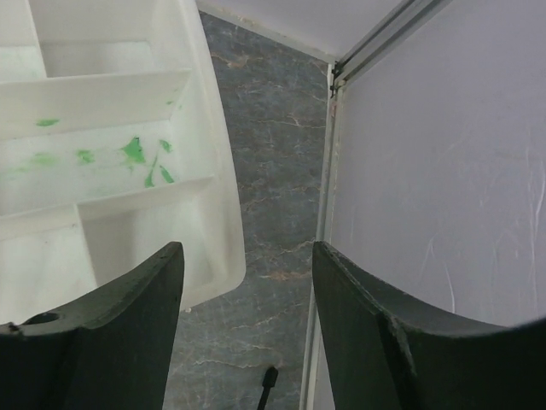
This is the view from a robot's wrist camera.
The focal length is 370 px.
From where this photo was taken, how far away is the spot at pixel [211, 227]? Roughly is fine.
=> 19 centimetres.
Does the spot at pixel [136, 180] appear deeper in the image than the spot at pixel [355, 116]? (Y/N)
=> N.
Need depth of the spot at pixel [80, 173] from the camera. Roughly is fine.
=> 19 centimetres.
the spot at pixel [63, 93] further from lens than the spot at pixel [213, 46]
(Y/N)
=> N.
